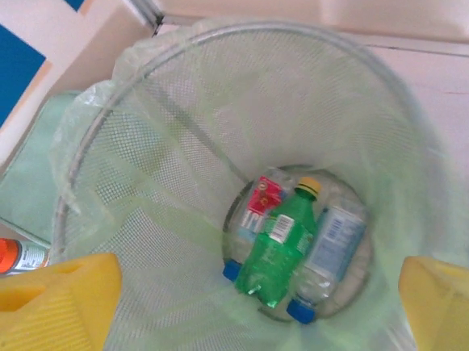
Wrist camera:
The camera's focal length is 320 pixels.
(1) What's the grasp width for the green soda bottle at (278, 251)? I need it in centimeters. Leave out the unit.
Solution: 6.0
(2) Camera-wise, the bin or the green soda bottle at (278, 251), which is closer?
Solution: bin
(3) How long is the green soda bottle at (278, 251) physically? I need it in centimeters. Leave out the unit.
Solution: 15.1
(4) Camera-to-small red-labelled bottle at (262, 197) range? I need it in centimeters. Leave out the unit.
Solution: 42.8
